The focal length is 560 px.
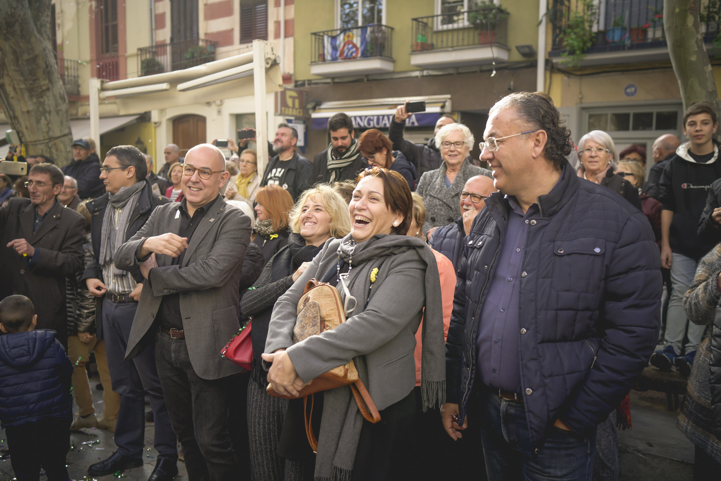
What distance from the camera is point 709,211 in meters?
3.81

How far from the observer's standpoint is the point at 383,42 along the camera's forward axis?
48.2ft

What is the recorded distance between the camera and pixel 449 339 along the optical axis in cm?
256

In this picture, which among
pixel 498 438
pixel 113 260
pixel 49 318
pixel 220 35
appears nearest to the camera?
pixel 498 438

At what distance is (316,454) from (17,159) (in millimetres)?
7701

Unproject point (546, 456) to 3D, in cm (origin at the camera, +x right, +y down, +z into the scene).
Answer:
(70, 81, 212)

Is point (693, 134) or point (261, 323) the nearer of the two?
point (261, 323)

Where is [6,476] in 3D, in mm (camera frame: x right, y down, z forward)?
(-2412, 1606, 3826)

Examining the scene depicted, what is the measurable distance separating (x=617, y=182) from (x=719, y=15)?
768 cm

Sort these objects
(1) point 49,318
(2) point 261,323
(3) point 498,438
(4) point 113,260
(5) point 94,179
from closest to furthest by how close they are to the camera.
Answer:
(3) point 498,438 < (2) point 261,323 < (4) point 113,260 < (1) point 49,318 < (5) point 94,179

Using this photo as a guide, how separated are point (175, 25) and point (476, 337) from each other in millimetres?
18203

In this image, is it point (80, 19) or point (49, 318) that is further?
point (80, 19)

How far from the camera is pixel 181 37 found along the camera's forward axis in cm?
1769

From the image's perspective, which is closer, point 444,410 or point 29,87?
point 444,410

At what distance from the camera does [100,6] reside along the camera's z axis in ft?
62.5

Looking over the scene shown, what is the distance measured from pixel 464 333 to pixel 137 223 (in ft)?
8.77

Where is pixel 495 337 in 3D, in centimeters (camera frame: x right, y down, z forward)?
(53, 38, 220)

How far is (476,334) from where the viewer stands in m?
2.30

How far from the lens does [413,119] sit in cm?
1406

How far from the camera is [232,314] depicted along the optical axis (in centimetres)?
347

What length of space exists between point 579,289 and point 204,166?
7.76ft

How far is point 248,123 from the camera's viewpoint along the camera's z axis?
16.9 metres

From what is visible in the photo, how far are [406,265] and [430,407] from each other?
0.61 meters
